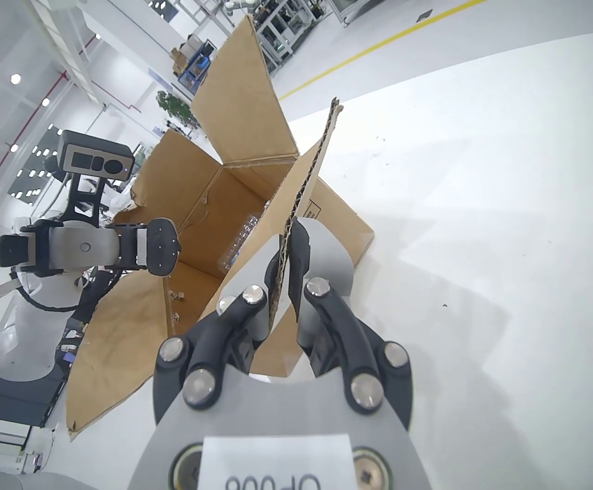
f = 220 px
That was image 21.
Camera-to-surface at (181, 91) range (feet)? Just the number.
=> 17.7
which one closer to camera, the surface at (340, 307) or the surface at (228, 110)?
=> surface at (340, 307)
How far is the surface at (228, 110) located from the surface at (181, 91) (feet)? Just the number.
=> 21.7
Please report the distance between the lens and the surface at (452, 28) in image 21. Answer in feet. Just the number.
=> 4.3
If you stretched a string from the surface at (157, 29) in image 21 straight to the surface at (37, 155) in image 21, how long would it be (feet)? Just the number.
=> 14.3
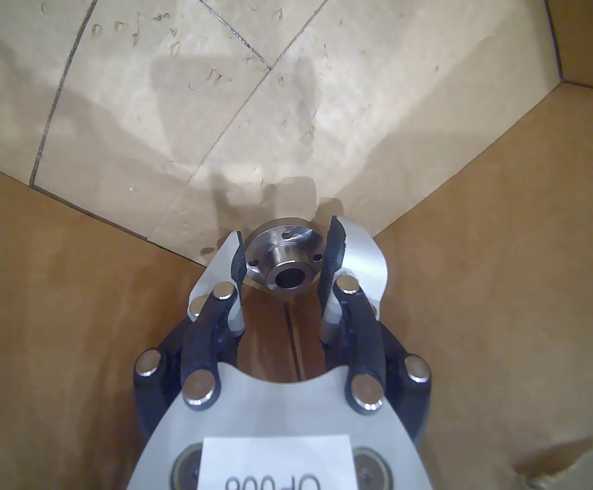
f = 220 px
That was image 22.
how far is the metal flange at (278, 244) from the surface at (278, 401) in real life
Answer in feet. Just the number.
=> 0.3
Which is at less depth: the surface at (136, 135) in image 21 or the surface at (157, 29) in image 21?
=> surface at (157, 29) in image 21
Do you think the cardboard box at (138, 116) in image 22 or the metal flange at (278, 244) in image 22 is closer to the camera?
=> cardboard box
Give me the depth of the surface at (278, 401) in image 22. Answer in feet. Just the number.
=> 0.2
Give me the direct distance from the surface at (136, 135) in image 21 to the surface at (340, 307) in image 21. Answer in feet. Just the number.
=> 26.9
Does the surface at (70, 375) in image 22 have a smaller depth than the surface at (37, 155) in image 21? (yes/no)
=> Yes
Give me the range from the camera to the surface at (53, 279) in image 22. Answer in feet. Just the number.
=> 0.4
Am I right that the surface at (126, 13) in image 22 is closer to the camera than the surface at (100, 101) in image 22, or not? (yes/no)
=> Yes
